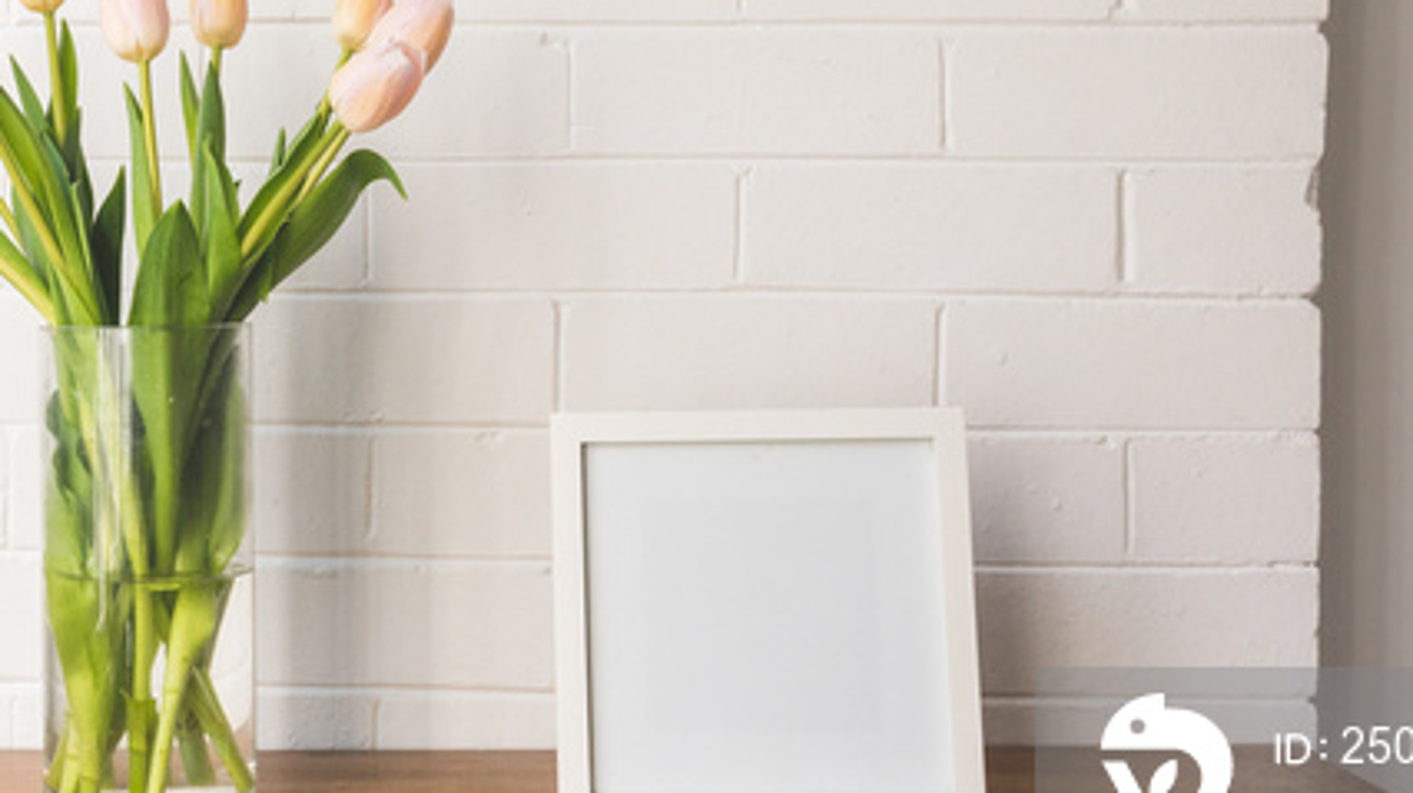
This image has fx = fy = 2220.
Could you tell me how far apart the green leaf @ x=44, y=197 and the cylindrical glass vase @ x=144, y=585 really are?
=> About 24 cm.
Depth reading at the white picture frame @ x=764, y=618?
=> About 137 cm.
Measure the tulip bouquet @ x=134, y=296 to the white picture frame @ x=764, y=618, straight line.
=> About 43 cm.
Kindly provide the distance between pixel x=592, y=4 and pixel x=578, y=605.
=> About 40 cm.
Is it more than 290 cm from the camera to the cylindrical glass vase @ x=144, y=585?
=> No.
